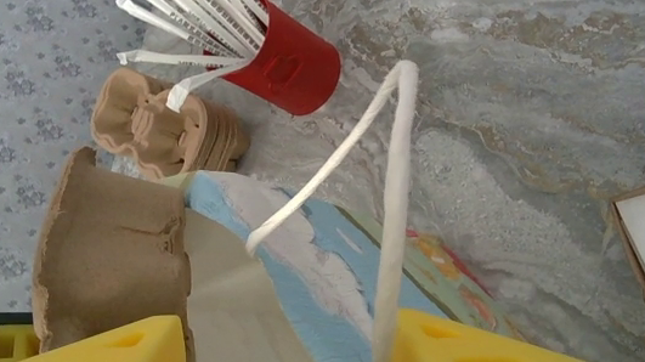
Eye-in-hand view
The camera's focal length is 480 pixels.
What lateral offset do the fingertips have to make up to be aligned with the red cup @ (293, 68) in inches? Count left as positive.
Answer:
-0.7
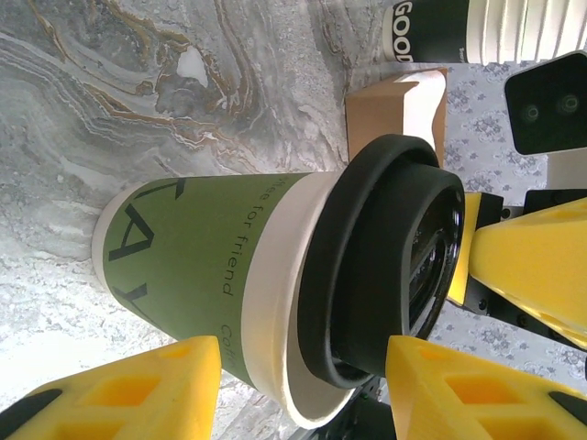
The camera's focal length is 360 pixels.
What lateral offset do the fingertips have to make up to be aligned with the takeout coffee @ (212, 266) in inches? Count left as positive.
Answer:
1.1
